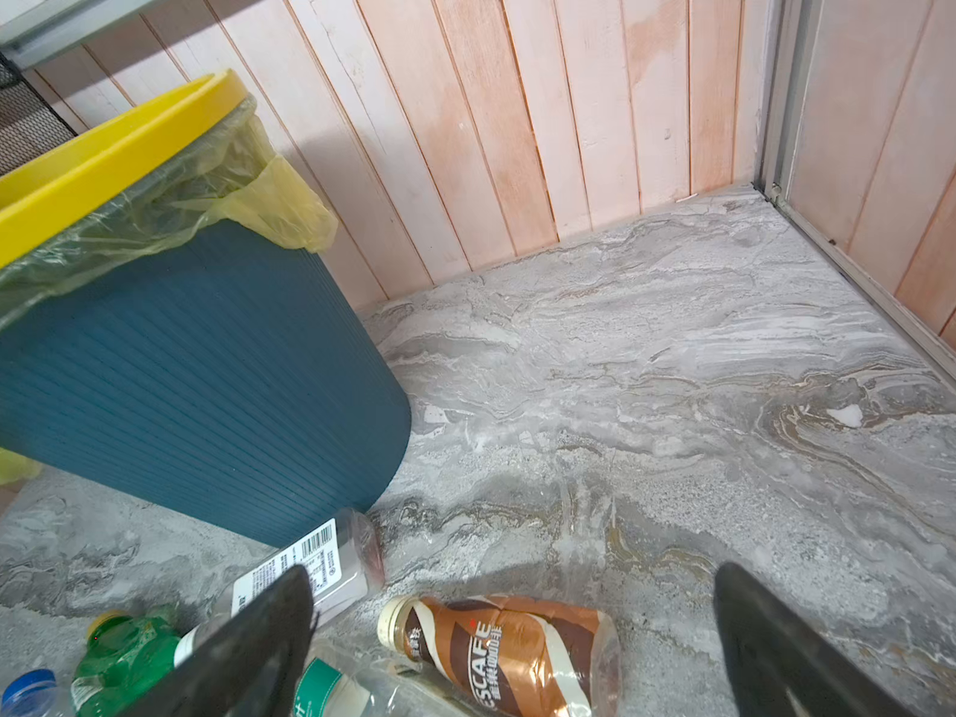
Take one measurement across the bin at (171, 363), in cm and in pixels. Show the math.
True size ≈ 32.6 cm
Edges: (69, 143), (234, 531)
Size in pixels = sqrt((234 - 69)^2 + (531 - 143)^2) = 422 px
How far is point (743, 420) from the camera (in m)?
0.326
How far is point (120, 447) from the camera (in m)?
0.238
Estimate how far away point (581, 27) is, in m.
0.433
